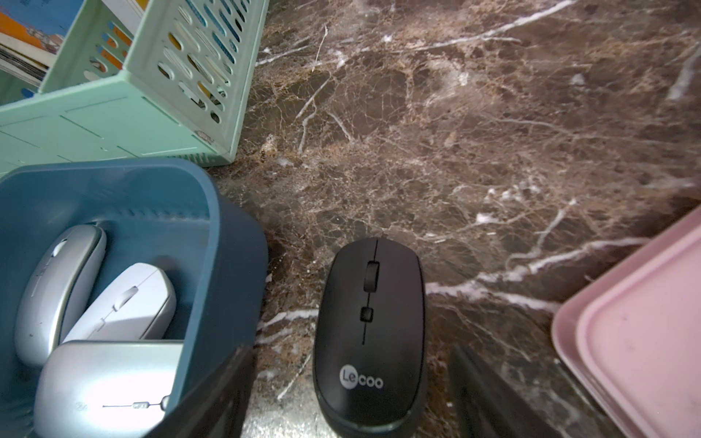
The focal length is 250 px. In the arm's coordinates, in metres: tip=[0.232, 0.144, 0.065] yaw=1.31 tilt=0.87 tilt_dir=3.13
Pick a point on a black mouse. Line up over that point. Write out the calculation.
Black mouse: at (371, 324)
Where the gripper would land: (364, 353)
Gap right in the image: about 0.003 m
Gap up in the image: about 0.012 m
Image right, in the arm's axes = (cos(yaw), sin(yaw)) = (cos(1.31), sin(1.31)) = (0.258, 0.966)
Image up, in the arm's axes = (-sin(yaw), cos(yaw)) = (-0.966, 0.258)
Move = gap right * image right + gap up * image up = 0.003 * (0.258, 0.966) + 0.012 * (-0.966, 0.258) = (-0.011, 0.006) m
Target = tip + move = (0.232, 0.144) + (-0.011, 0.006) = (0.221, 0.150) m
Distance to move = sqrt((-0.011)^2 + 0.006^2) = 0.013 m
Lined up before the move (within 0.02 m)? 0.013 < 0.02, so yes
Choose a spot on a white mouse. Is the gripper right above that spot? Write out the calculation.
White mouse: at (130, 314)
Where the gripper would land: (364, 353)
Gap right in the image: about -0.163 m
Gap up in the image: about 0.018 m
Image right, in the arm's axes = (cos(yaw), sin(yaw)) = (cos(1.31), sin(1.31)) = (0.258, 0.966)
Image up, in the arm's axes = (-sin(yaw), cos(yaw)) = (-0.966, 0.258)
Move = gap right * image right + gap up * image up = -0.163 * (0.258, 0.966) + 0.018 * (-0.966, 0.258) = (-0.059, -0.153) m
Target = tip + move = (0.232, 0.144) + (-0.059, -0.153) = (0.173, -0.009) m
Distance to move = sqrt((-0.059)^2 + (-0.153)^2) = 0.164 m
Lined up (within 0.02 m)? 0.164 >= 0.02, so no
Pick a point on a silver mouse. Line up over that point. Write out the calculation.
Silver mouse: at (57, 292)
Where the gripper would land: (364, 353)
Gap right in the image: about -0.246 m
Gap up in the image: about 0.032 m
Image right, in the arm's axes = (cos(yaw), sin(yaw)) = (cos(1.31), sin(1.31)) = (0.258, 0.966)
Image up, in the arm's axes = (-sin(yaw), cos(yaw)) = (-0.966, 0.258)
Move = gap right * image right + gap up * image up = -0.246 * (0.258, 0.966) + 0.032 * (-0.966, 0.258) = (-0.094, -0.229) m
Target = tip + move = (0.232, 0.144) + (-0.094, -0.229) = (0.138, -0.085) m
Distance to move = sqrt((-0.094)^2 + (-0.229)^2) = 0.248 m
Lined up before the move (within 0.02 m)? 0.248 >= 0.02, so no
